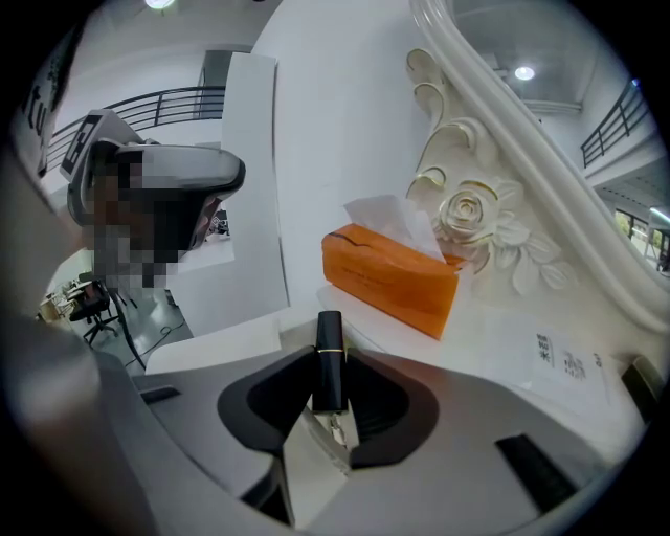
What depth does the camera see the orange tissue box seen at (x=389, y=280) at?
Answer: 131 millimeters.
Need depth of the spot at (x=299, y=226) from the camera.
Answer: 574 millimeters.
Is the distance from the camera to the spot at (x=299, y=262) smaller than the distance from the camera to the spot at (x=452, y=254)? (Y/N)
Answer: N.
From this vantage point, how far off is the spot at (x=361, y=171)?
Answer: 267 millimeters.
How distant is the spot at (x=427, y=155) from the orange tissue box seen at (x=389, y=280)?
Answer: 162 millimeters.
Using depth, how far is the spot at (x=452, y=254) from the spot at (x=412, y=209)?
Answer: 75 millimeters.
